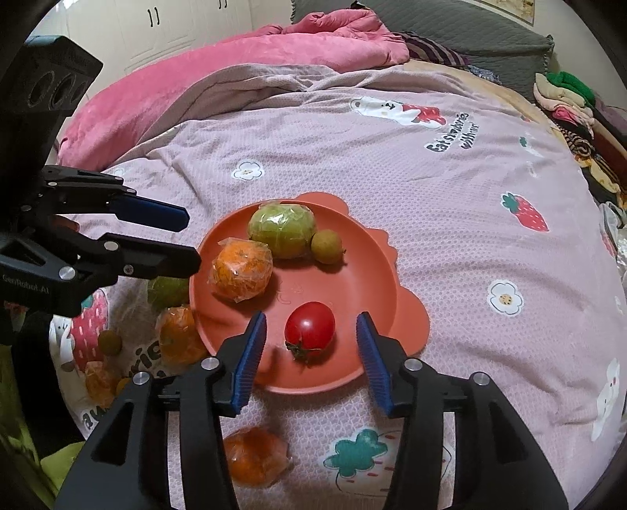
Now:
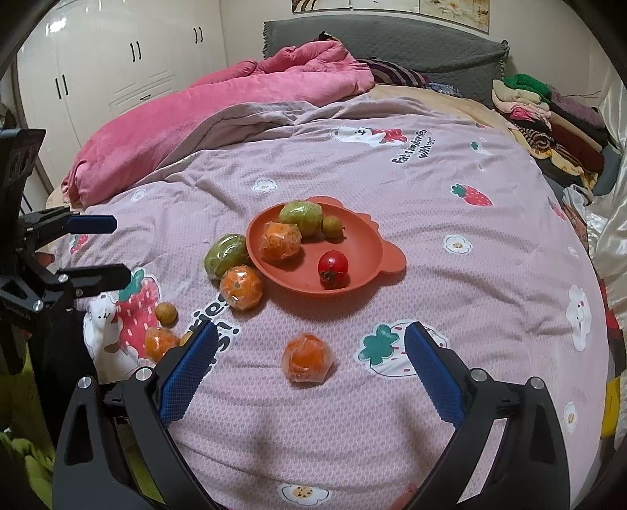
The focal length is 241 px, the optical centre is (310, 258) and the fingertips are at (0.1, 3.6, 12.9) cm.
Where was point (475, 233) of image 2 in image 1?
[530, 279]
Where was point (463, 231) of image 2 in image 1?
[515, 274]
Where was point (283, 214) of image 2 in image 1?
[252, 223]
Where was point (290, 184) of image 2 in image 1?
[281, 170]
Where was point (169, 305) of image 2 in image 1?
[111, 334]
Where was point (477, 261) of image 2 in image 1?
[526, 329]
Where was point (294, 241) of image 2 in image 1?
[256, 277]
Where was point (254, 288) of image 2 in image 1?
[191, 344]
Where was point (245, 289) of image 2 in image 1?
[177, 346]
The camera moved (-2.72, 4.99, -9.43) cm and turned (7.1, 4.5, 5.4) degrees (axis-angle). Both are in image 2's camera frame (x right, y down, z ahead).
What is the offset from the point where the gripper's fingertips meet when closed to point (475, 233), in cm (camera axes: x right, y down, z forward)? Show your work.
In image 1: (530, 279)
Lens distortion: too large to triangulate
Depth by eye ~ 24.8 cm
Right of the camera ~ 20.6 cm
Down from the camera ~ -3.1 cm
Offset = (right, down, depth) - fingertips = (20.6, -3.1, 24.8) - (0.1, 3.6, 12.9) = (20.5, -6.7, 11.9) cm
Would the fingertips close on that exact spot? no
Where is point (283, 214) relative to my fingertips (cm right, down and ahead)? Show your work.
In image 1: (252, 223)
Lens distortion: small
Corrected for the turn = (252, 223) rotated by (-7.1, -4.5, -5.4) degrees = (230, 259)
Shift in x = 230 - 283 = -53 px
Pixels from centre = 230 - 310 = -80 px
Depth = (focal length * move right - pixels from centre * move ahead) / shift = (241 * (-2.72) - (-80) * (-9.43)) / (-53) = (-655.52 - 754.4) / (-53) = -1409.92 / (-53) = 26.6 cm
Right of the camera ~ -3.1 cm
Down from the camera ~ -5.0 cm
Offset = (right, down, depth) - fingertips = (-3.1, -5.0, 26.6) - (0.1, 3.6, 12.9) = (-3.2, -8.6, 13.7) cm
Would the fingertips close on that exact spot? no
